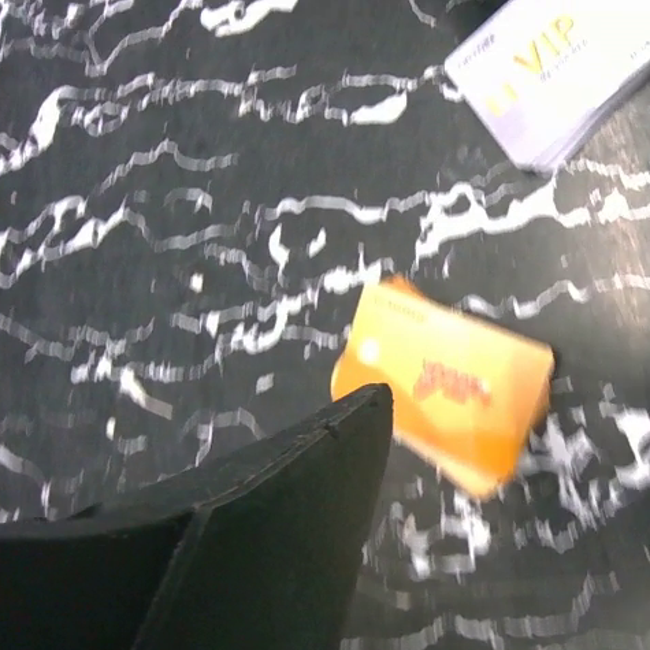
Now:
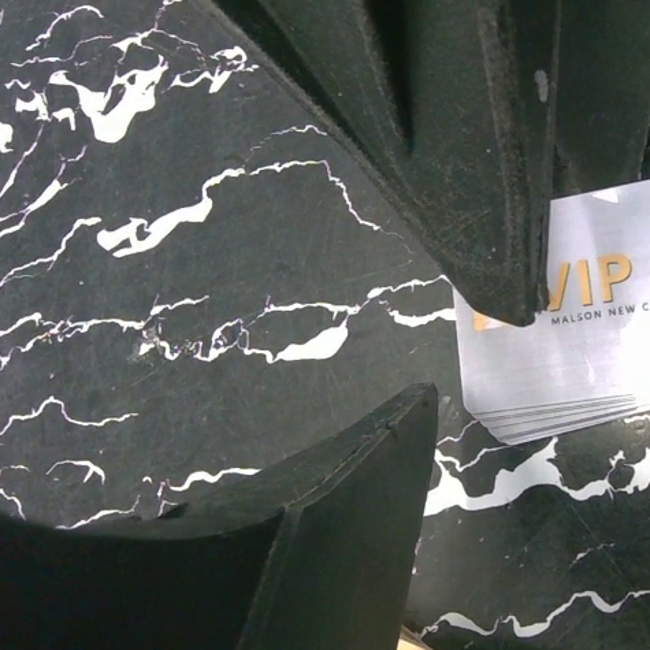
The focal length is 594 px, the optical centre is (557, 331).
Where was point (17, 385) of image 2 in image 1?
[136, 133]
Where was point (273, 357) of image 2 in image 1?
[348, 119]
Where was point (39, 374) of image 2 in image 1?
[154, 124]
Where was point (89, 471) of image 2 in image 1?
[199, 201]
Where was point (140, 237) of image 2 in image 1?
[237, 17]
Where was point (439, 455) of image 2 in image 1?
[471, 191]
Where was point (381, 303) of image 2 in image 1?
[434, 79]
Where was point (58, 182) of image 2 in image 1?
out of view
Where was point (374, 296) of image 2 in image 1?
[429, 75]
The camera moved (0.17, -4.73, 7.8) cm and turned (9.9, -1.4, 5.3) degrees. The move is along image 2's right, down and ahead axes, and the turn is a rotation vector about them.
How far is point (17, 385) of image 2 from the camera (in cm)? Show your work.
Match in image 1: (136, 133)
Lens distortion: too large to triangulate
Depth by eye ≈ 22.1 cm
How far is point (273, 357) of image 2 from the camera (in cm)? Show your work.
Match in image 1: (348, 119)
Lens distortion: small
Corrected for the turn = (348, 119) rotated by (-9.9, 1.4, -5.3) degrees = (359, 248)
Disparity in y = 248 − 357 = -109 px
Pixels from centre = 248 − 331 = -83 px
Depth = (focal length × move down − pixels from centre × move ahead) / disparity = (594 × (-4.73) − (-83) × 7.8) / (-109) = (-2809.62 − (-647.4)) / (-109) = -2162.22 / (-109) = 19.8 cm
